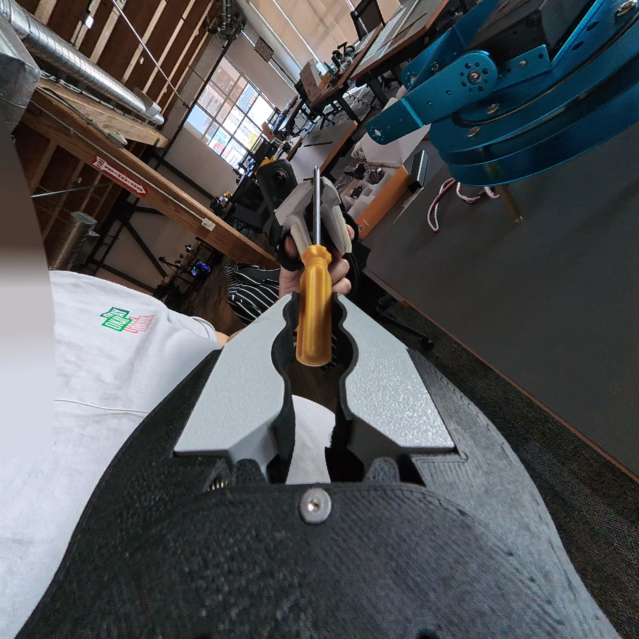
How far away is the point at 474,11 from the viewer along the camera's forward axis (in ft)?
0.55

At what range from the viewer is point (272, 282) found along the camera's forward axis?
1.21 m

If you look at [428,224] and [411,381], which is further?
[428,224]

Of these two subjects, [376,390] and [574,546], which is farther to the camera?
[574,546]

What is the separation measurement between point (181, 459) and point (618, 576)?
4.043 ft

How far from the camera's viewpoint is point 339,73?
310.3cm

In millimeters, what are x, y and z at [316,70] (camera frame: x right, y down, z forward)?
(-46, -3313, 3565)

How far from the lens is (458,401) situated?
0.07 m

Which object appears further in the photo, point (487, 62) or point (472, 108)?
point (472, 108)

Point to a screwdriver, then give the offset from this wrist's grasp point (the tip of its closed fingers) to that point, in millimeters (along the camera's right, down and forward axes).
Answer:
[314, 311], offset (-1, 9, -17)

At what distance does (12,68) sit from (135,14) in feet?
13.78

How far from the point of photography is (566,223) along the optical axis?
0.539 ft

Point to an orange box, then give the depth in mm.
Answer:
[383, 200], 1034 mm

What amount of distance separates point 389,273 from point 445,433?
0.22 metres

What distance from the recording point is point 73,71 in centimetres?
273.0

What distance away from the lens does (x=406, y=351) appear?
94 millimetres

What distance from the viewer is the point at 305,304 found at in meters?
0.14

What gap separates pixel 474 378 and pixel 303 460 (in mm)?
1186

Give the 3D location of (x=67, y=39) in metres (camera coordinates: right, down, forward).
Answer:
(-2.821, -3.126, 2.996)
